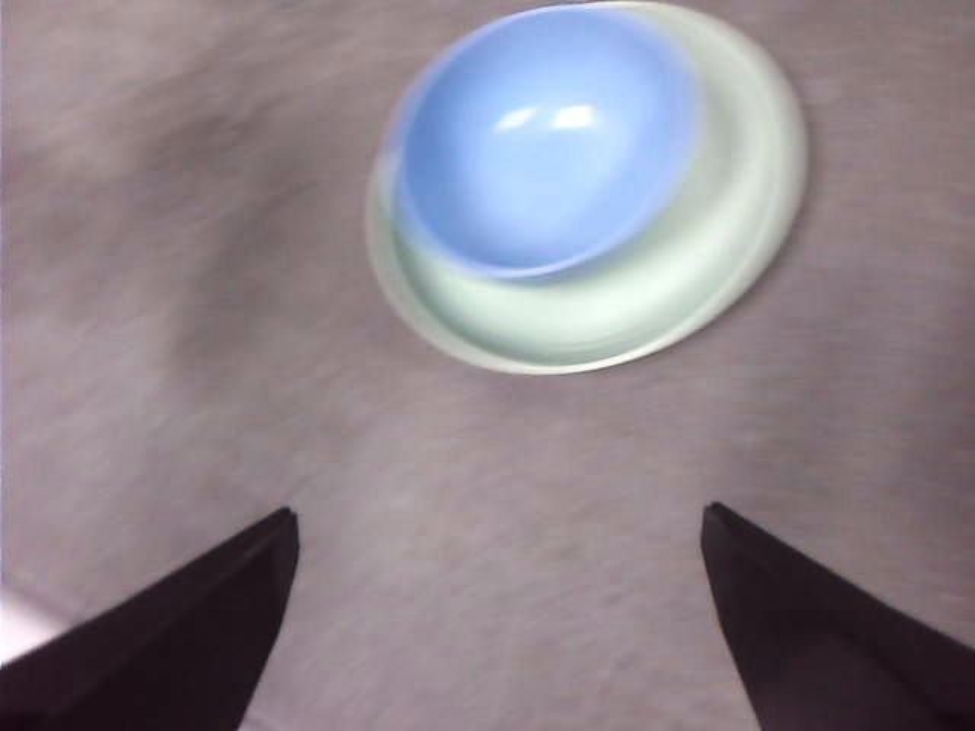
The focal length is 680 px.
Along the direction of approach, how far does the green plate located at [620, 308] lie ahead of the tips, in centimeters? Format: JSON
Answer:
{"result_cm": 22}
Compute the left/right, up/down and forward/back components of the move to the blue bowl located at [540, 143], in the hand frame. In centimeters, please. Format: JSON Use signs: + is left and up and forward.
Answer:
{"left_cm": -2, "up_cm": 5, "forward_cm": 29}
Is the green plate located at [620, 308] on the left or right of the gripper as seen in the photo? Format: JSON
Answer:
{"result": "right"}
